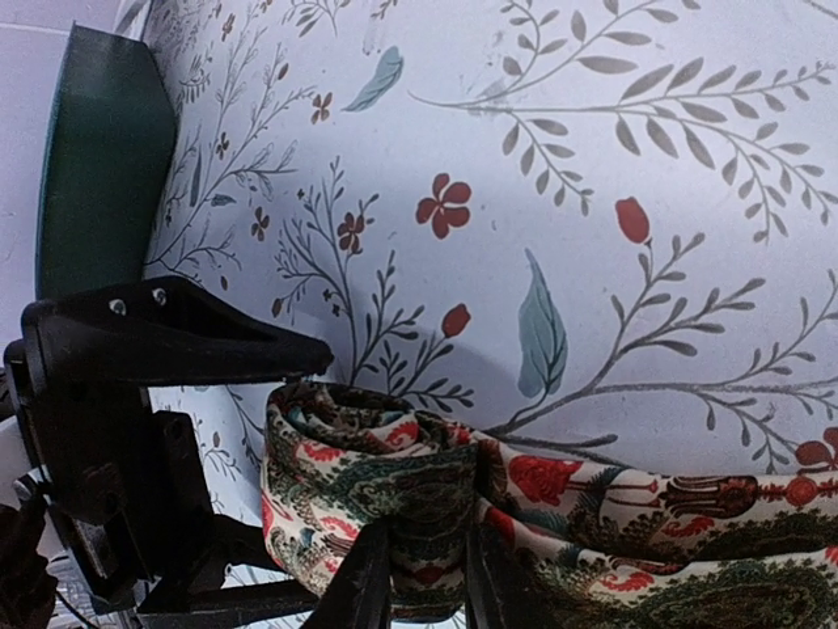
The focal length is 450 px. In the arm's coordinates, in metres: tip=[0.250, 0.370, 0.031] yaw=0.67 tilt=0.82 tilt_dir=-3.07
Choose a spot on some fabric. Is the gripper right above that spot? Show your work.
Fabric: pixel (626, 549)
Going straight down, the gripper lands at: (427, 540)
Error right in the picture ≈ 0.042 m
Error up in the picture ≈ 0.003 m
Picture right, in the arm's axes = (cos(yaw), sin(yaw)) = (cos(0.67), sin(0.67)) = (0.784, 0.621)
Picture up, in the arm's axes = (-sin(yaw), cos(yaw)) = (-0.621, 0.784)
Move = error right × picture right + error up × picture up = 0.042 × (0.784, 0.621) + 0.003 × (-0.621, 0.784) = (0.031, 0.028) m
Target = tip + move = (0.250, 0.370) + (0.031, 0.028) = (0.281, 0.398) m
Length of the move = √(0.031² + 0.028²) = 0.042 m
Lined up (within 0.02 m)? 0.042 ≥ 0.02, so no
